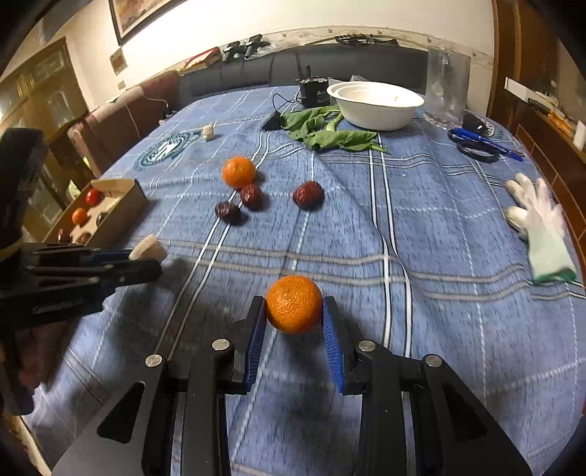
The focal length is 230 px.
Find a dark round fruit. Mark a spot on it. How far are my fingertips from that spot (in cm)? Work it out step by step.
Where the fingertips would meet: at (292, 306), depth ≈ 12.9 cm
Dark round fruit: at (310, 195), depth ≈ 18.9 cm
Forward = object depth - fingertip depth = 18.9 - 12.9 = 6.0 cm
Right of the fingertips ≈ 1.5 cm
Down from the fingertips ≈ -7.8 cm
Total distance = √(forward² + right² + down²) = √(6.0² + 1.5² + (-7.8)²) = 10.0 cm
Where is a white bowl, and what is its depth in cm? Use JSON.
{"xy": [379, 106], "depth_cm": 22.8}
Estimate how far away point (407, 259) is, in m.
0.150
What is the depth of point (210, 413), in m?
0.047
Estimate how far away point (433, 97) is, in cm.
26.6
